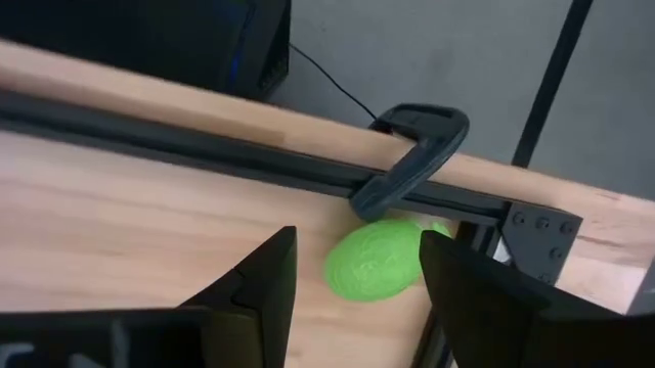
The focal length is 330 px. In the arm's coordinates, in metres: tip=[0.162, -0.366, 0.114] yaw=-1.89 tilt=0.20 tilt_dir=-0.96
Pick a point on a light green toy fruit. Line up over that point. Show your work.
Light green toy fruit: at (372, 270)
Going straight down, the gripper lands at: (323, 183)
Gap right in the image ≈ 0.027 m
Gap up in the image ≈ -0.049 m
Image right, in the arm's axes = (cos(yaw), sin(yaw)) = (cos(-1.89), sin(-1.89)) = (-0.314, -0.949)
Image up, in the arm's axes = (-sin(yaw), cos(yaw)) = (0.949, -0.314)
Move = gap right · image right + gap up · image up = 0.027 · (-0.314, -0.949) + (-0.049) · (0.949, -0.314) = (-0.055, -0.010) m
New position = tip + move = (0.162, -0.366) + (-0.055, -0.010) = (0.107, -0.376) m
Length of the move = √((-0.055)² + (-0.010)²) = 0.056 m
Lined up before the move (within 0.02 m)? 0.056 ≥ 0.02, so no
